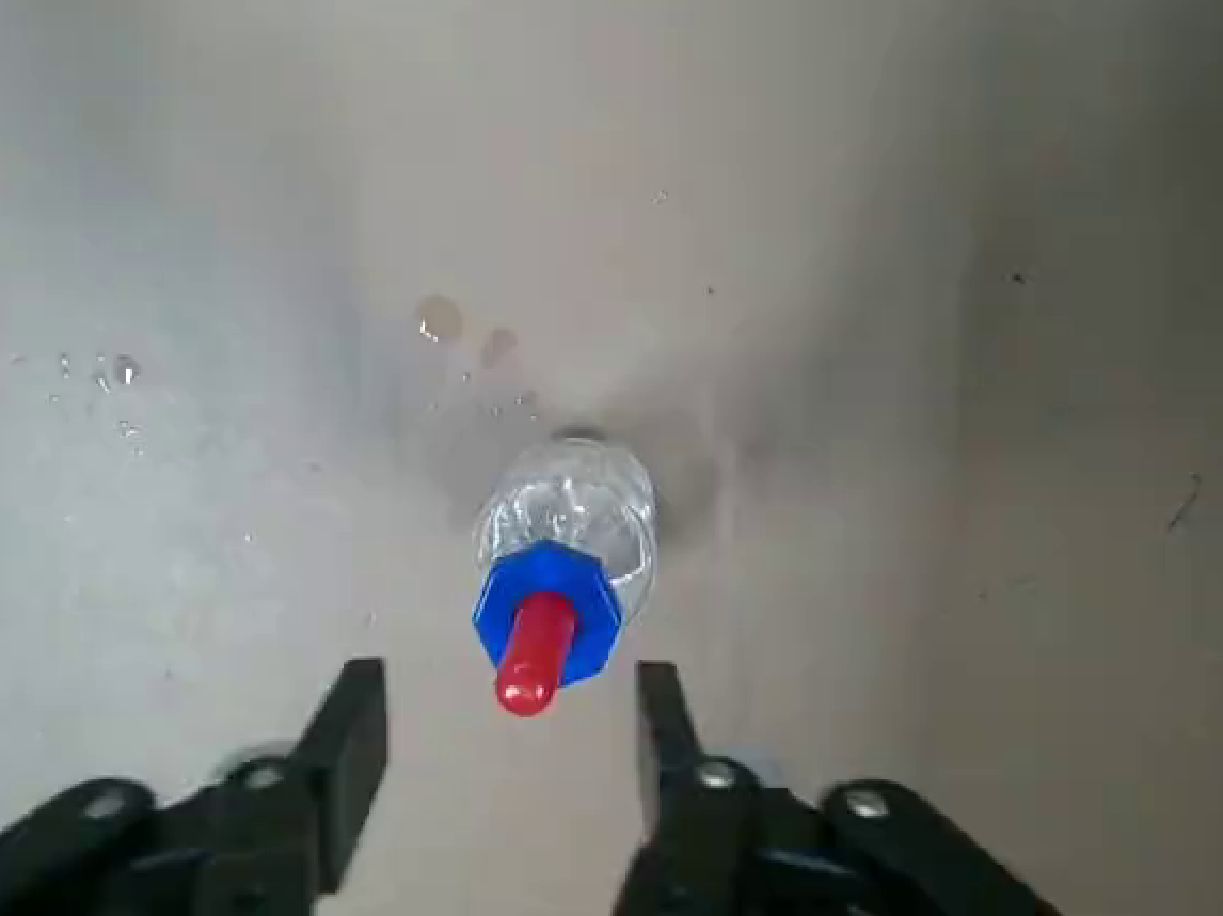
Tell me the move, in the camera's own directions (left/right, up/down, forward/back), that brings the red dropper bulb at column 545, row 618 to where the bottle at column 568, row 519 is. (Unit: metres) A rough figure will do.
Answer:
right 0.01 m, up 0.02 m and forward 0.04 m
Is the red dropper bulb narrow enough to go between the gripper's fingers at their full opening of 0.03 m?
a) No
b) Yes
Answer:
b)
